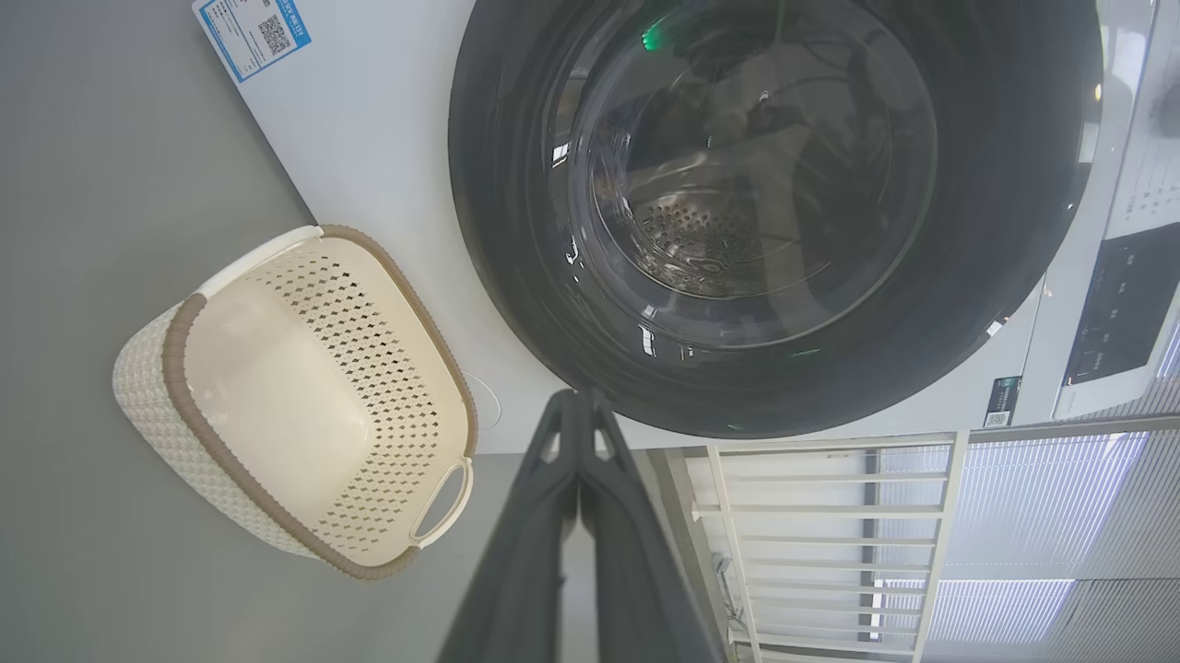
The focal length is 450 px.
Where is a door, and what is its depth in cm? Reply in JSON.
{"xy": [517, 183], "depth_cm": 36.8}
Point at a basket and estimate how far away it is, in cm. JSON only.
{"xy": [174, 350], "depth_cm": 24.9}
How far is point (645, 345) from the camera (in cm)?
44.5
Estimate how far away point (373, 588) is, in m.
0.509
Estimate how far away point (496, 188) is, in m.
0.367
